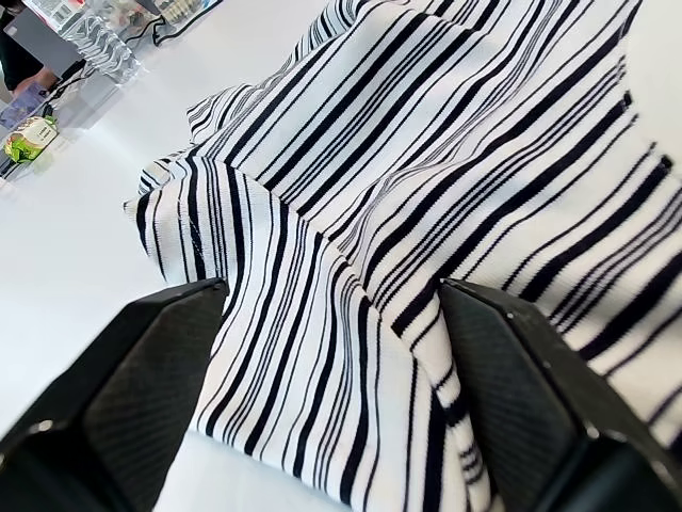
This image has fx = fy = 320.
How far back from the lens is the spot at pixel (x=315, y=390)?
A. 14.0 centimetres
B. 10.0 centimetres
B
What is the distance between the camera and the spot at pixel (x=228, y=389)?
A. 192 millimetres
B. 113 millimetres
B
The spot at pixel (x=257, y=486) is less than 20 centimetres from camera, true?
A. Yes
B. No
A
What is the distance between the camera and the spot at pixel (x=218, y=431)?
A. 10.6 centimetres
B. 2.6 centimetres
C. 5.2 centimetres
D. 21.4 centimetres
A
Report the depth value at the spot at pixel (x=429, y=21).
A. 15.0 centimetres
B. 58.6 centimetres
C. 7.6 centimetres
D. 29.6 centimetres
A
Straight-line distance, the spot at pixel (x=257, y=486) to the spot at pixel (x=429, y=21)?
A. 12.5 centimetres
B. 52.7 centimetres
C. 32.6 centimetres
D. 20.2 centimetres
D
